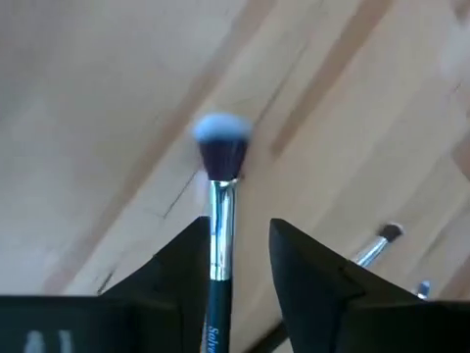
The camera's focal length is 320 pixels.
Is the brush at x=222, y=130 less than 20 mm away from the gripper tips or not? no
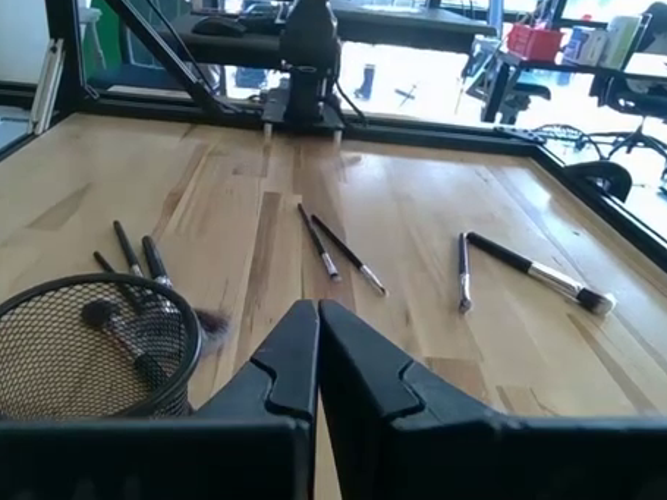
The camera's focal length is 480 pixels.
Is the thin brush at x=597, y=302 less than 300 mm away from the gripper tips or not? no
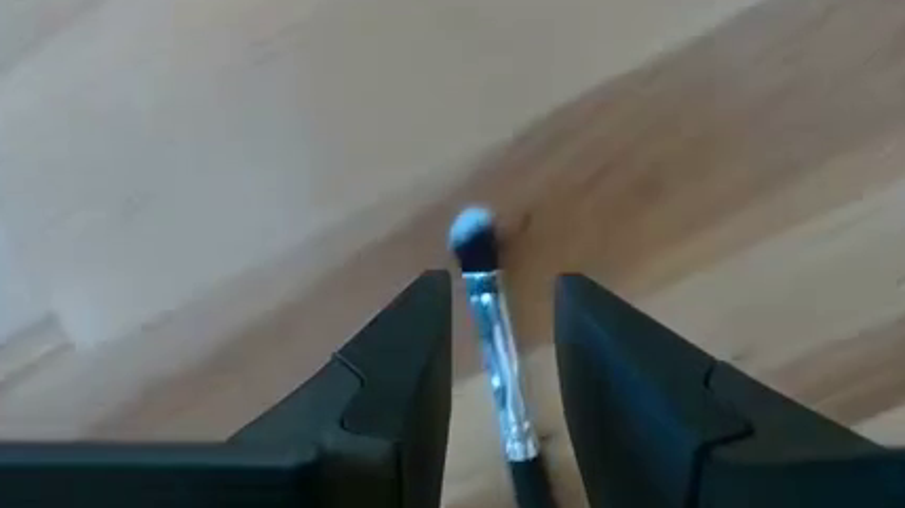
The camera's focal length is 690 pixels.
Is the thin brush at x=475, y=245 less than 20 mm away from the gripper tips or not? no
